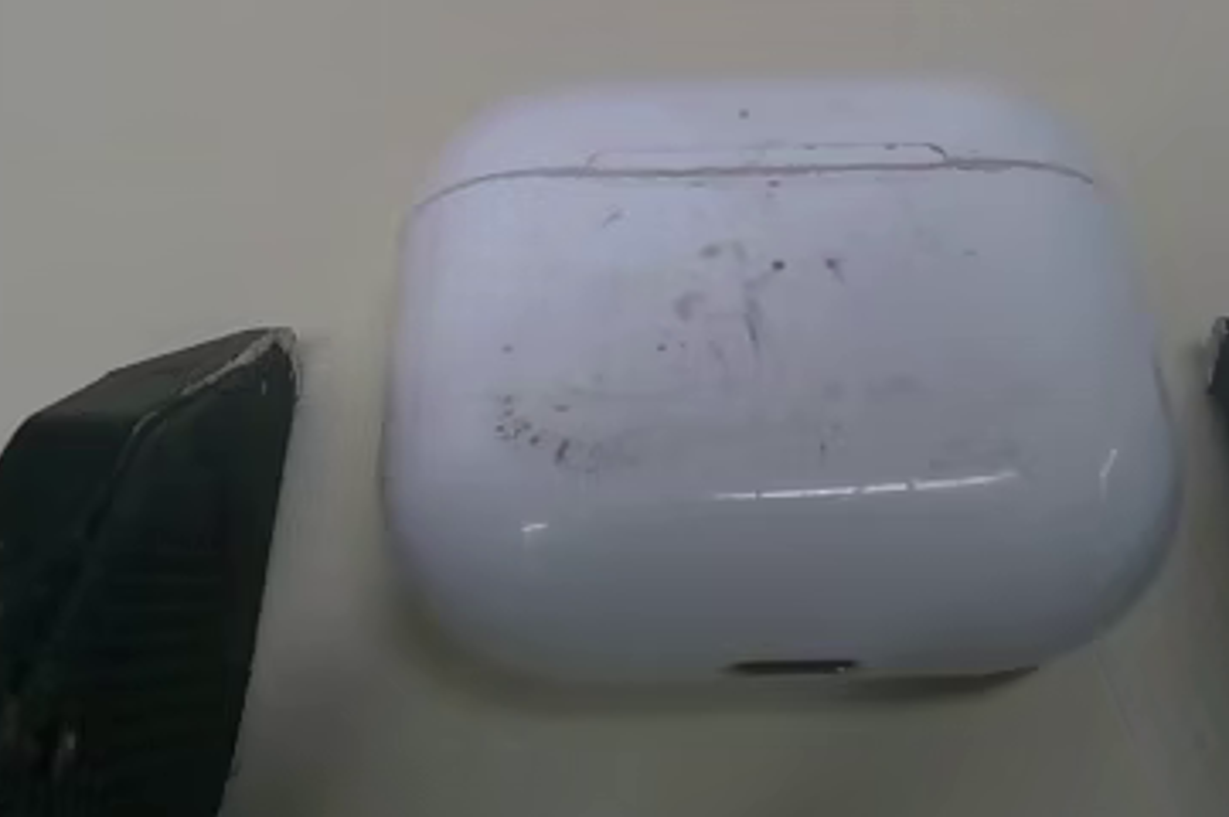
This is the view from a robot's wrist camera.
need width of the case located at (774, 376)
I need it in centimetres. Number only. 5.0
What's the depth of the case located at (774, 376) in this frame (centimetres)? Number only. 8.2
